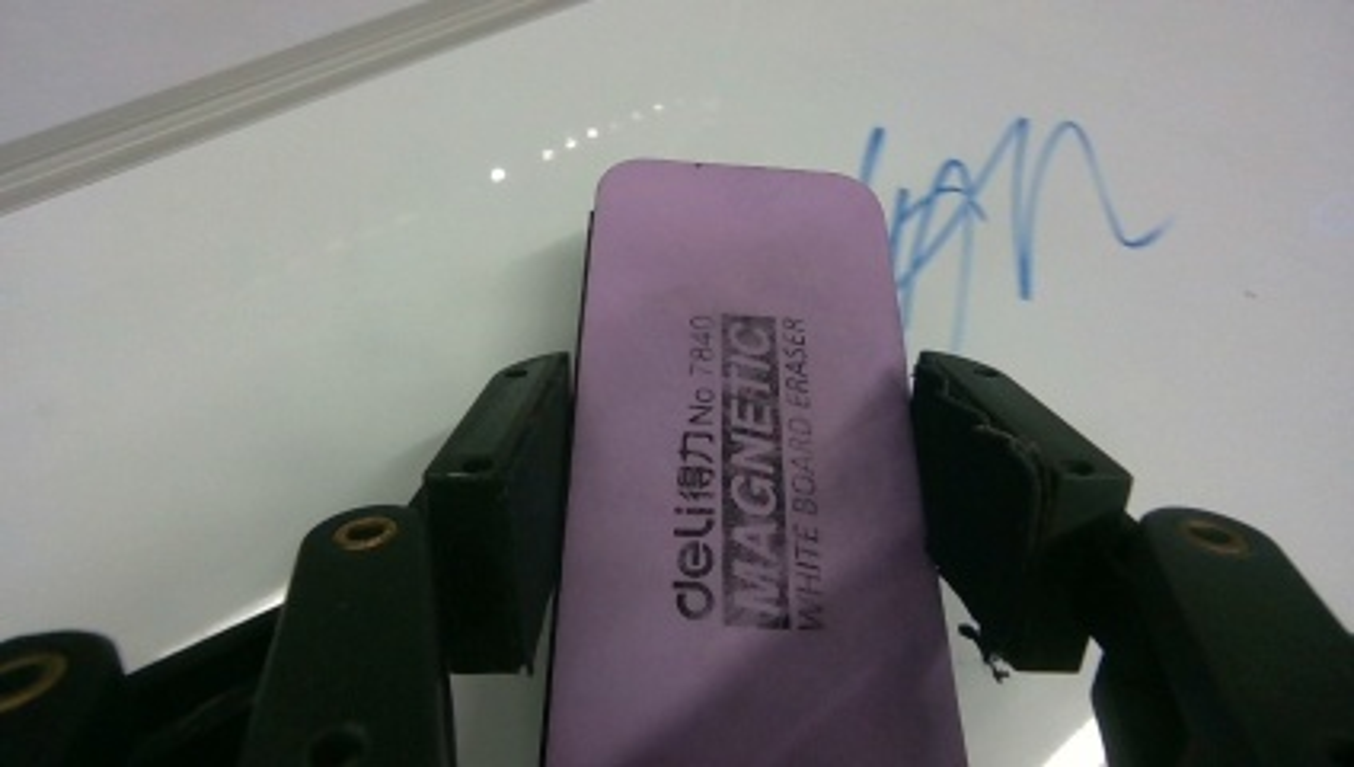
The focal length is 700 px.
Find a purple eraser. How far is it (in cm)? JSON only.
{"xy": [755, 653], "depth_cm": 7.7}
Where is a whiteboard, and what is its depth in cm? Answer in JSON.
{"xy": [276, 295], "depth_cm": 13.7}
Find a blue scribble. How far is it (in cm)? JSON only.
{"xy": [943, 215], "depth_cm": 16.0}
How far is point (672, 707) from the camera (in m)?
0.075
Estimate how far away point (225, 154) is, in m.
0.152
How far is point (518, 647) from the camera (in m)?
0.074
